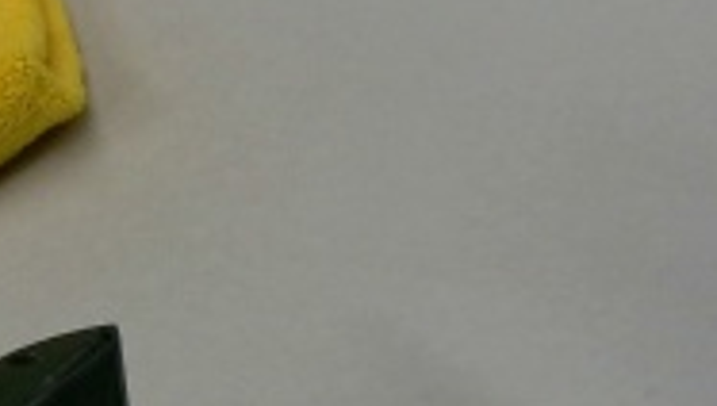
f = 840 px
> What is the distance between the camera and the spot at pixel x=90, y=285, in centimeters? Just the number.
19.3
